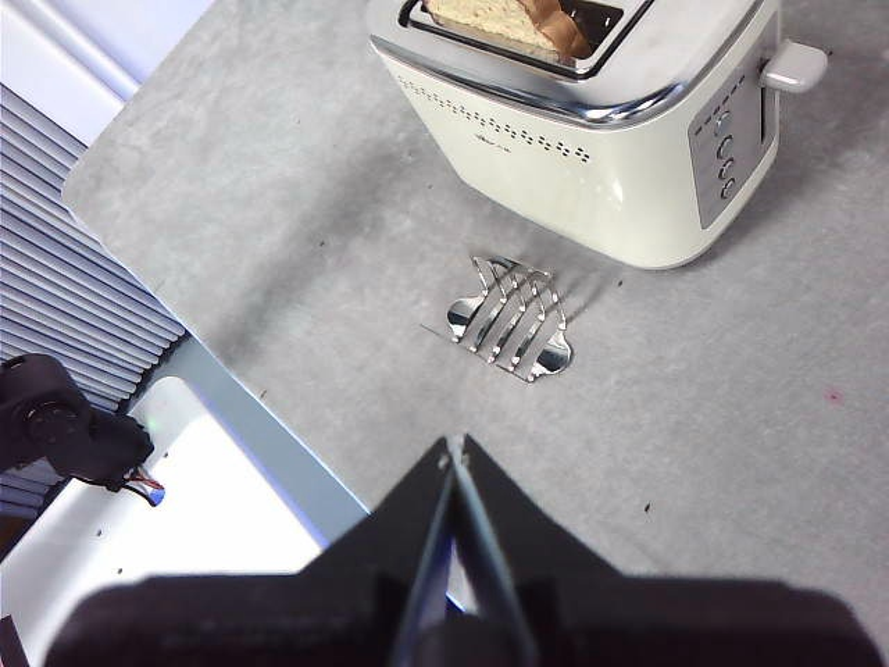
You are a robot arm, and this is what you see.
[INFO] side shift to align with the bread @ (535, 24): 0.042 m to the right.
[INFO] tool-frame up/down offset to the bread @ (535, 24): 0.103 m up.
[INFO] fingertip advance needed to reach the bread @ (535, 24): 0.267 m.
